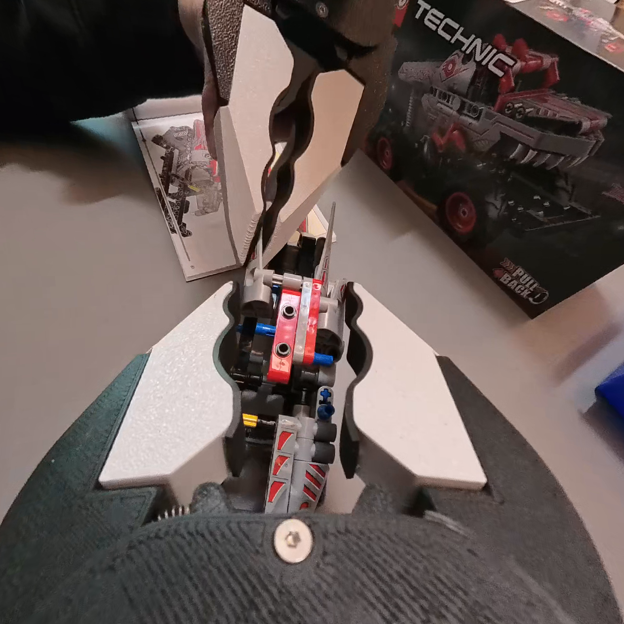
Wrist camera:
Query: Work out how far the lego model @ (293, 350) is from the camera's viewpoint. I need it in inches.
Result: approximately 4.9 inches
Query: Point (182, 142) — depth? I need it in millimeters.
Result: approximately 295 millimeters
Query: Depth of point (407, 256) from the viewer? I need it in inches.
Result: approximately 11.1 inches
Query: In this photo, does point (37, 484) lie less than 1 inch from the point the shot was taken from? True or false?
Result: false
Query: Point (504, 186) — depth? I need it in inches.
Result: approximately 9.6 inches
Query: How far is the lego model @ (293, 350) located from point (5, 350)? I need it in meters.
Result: approximately 0.191 meters
